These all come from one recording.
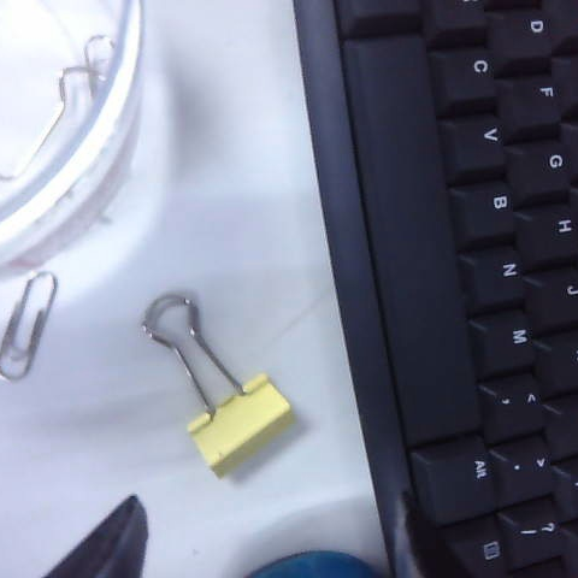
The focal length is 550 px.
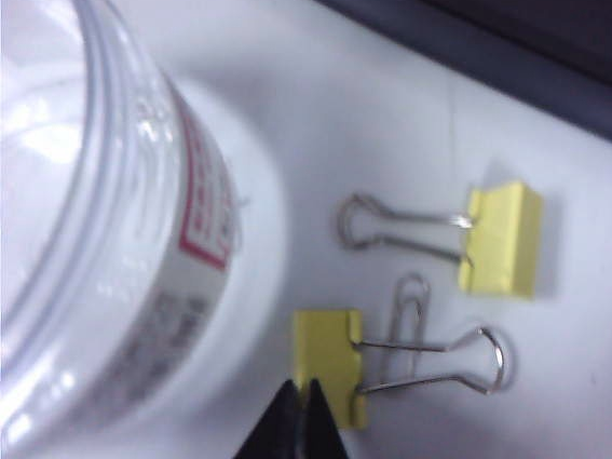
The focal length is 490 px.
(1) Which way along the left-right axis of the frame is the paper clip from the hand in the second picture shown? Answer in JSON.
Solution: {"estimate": "right"}
